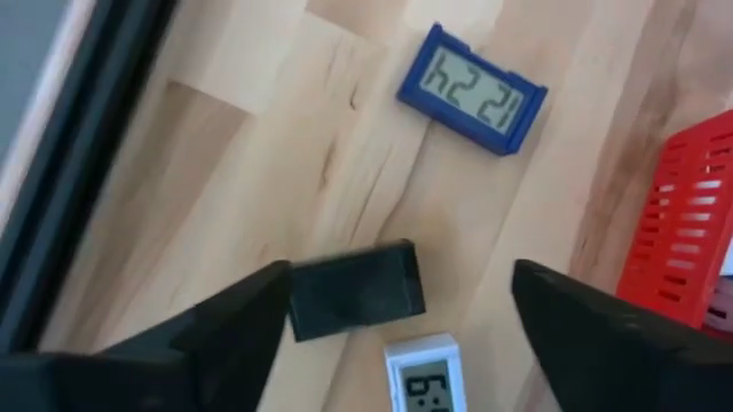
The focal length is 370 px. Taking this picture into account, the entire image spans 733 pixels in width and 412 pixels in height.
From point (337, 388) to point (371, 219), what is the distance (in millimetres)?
86

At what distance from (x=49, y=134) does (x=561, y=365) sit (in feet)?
0.65

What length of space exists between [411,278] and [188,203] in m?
0.11

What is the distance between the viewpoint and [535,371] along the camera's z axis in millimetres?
192

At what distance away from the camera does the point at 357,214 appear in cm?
17.7

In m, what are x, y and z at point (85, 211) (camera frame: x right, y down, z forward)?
(-0.126, 0.001, 0.163)

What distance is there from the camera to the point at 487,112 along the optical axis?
0.551 ft

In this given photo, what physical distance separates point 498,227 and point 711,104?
0.13 meters

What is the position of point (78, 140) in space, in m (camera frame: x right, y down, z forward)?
(-0.120, -0.029, 0.151)

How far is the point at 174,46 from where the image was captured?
0.16 m

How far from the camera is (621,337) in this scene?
2.63 inches

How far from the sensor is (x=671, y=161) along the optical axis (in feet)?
0.59

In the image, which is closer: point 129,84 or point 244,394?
point 244,394

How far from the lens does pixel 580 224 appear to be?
18.8 cm

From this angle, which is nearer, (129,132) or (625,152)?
(129,132)

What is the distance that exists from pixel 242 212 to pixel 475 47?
136 millimetres

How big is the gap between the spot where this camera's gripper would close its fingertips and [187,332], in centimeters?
6.2

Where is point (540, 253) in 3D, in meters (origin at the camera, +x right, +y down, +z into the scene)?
(0.086, 0.022, 0.187)

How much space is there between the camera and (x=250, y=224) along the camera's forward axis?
173 mm

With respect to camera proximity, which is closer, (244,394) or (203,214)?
(244,394)

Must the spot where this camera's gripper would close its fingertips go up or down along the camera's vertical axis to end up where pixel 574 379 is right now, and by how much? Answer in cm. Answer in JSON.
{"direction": "down", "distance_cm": 1.8}

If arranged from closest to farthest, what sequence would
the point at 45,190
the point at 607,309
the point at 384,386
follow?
the point at 607,309, the point at 45,190, the point at 384,386

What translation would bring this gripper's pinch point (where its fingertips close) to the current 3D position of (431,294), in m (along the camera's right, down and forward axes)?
(0.020, 0.023, 0.074)

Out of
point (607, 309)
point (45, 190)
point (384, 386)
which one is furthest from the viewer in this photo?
point (384, 386)

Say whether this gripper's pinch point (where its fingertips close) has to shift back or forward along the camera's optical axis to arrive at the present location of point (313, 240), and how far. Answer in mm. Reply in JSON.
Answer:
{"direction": "forward", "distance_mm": 66}

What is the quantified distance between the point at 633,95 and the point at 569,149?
0.04 m

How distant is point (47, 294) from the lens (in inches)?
6.35
